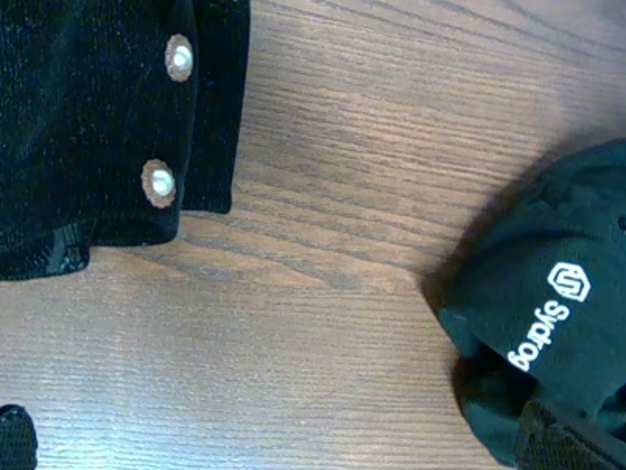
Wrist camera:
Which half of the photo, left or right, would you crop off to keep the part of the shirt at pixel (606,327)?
left
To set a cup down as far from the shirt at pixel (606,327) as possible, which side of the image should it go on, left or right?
left
